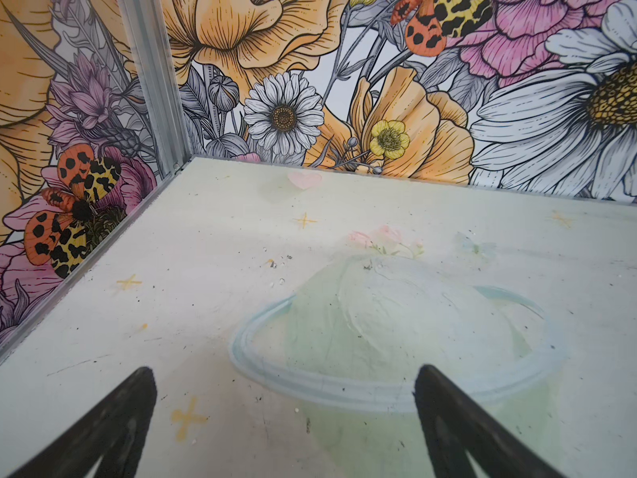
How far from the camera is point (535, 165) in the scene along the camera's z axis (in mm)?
439

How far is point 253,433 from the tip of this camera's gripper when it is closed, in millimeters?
106

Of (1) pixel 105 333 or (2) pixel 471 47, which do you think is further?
(2) pixel 471 47

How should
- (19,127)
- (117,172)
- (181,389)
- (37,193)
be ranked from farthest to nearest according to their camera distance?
(117,172) > (37,193) > (19,127) > (181,389)

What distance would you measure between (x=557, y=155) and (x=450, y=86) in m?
0.188

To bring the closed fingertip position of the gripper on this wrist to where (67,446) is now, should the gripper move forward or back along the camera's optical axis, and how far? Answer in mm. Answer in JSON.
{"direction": "back", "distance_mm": 38}

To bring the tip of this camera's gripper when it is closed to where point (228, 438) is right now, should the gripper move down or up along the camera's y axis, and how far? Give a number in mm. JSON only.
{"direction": "down", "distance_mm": 69}

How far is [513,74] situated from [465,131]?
76mm

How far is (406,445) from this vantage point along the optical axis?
18.0cm

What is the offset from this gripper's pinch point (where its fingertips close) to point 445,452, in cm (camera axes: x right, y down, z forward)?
(5.0, 1.2, -0.7)

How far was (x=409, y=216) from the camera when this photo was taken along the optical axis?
355mm

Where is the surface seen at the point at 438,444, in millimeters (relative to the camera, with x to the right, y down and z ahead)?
(36, 59, 91)

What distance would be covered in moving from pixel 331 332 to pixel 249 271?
0.097m

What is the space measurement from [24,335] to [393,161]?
0.480 metres

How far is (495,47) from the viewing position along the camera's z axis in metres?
0.352

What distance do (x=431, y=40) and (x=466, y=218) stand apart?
214mm

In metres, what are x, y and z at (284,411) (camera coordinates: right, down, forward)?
(-0.024, 0.108, 0.182)

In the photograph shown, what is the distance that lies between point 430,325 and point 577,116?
14.19 inches

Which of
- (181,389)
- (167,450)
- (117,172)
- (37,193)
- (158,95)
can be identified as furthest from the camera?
(158,95)

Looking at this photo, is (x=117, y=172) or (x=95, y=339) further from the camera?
(x=117, y=172)

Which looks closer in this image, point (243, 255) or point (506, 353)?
point (506, 353)

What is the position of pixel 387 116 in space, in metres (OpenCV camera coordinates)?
(0.100, -0.170, 0.410)

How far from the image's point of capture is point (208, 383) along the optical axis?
0.186 metres

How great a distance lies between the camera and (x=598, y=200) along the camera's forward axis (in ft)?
1.527

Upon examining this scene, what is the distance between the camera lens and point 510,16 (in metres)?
0.333

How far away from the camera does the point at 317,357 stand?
211mm

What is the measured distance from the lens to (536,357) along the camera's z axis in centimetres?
23.6
